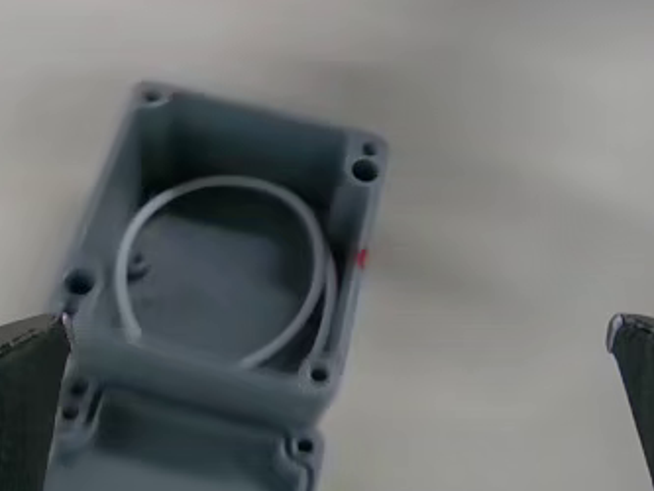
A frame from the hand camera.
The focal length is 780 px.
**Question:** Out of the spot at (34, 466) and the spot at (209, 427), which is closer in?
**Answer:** It's the spot at (34, 466).

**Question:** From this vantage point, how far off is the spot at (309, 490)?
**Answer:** The camera is 7.8 inches from the spot at (309, 490).

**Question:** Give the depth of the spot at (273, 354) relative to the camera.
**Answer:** Roughly 8.4 inches.

